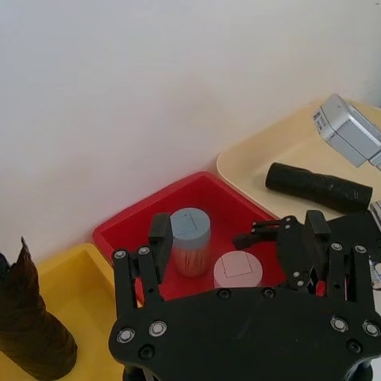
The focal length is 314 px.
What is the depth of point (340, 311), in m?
0.110
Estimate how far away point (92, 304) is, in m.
0.367
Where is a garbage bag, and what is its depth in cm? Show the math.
Pixel: (317, 183)
Edge pixels: (314, 201), (323, 173)
Apparent span = sqrt((323 - 314)^2 + (201 - 173)^2) = 29 px
True span ≈ 4.7 cm
Distance = focal length * true span / apparent span = 314 * 4.7 / 29 = 50.9 cm
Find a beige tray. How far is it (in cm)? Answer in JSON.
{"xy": [246, 159], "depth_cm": 53.3}
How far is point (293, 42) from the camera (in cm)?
48.8
